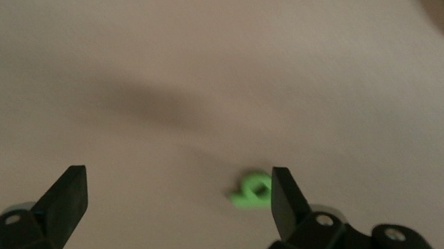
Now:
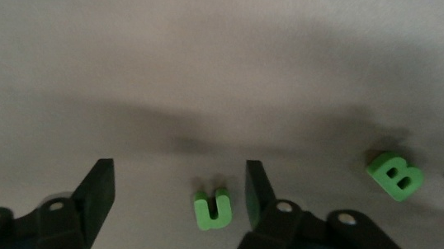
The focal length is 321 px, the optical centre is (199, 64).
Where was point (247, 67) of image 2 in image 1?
[294, 168]
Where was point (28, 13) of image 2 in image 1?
[129, 101]
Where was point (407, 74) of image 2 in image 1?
[421, 193]
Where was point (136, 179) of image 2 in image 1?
[186, 244]
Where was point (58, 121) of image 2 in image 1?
[133, 187]
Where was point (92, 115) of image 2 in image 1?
[162, 187]
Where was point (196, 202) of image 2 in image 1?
out of view
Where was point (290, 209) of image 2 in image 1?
on the gripper
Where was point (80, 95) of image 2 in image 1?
[156, 169]
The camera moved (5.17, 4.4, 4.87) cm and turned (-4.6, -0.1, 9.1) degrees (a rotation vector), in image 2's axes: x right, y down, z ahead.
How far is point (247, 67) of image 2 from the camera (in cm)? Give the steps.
Same point in image 1: (294, 168)
Lens distortion: small
Corrected for the turn = (294, 168) rotated by (4.6, 0.1, -9.1) degrees = (306, 124)
Shift in x = 306 − 247 = 59 px
Pixels from centre = 306 − 199 = 107 px
Depth = (focal length × move right − pixels from centre × move ahead) / shift = (321 × 5.17 − 107 × 4.87) / 59 = (1659.57 − 521.09) / 59 = 1138.48 / 59 = 19.3 cm
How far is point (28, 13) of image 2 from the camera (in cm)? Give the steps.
Same point in image 1: (129, 101)
Lens distortion: small
Corrected for the turn = (129, 101) rotated by (4.6, 0.1, -9.1) degrees = (135, 86)
Shift in x = 135 − 28 = 107 px
Pixels from centre = 135 − 199 = -64 px
Depth = (focal length × move right − pixels from centre × move ahead) / shift = (321 × 5.17 − (-64) × 4.87) / 107 = (1659.57 − (-311.68)) / 107 = 1971.25 / 107 = 18.4 cm
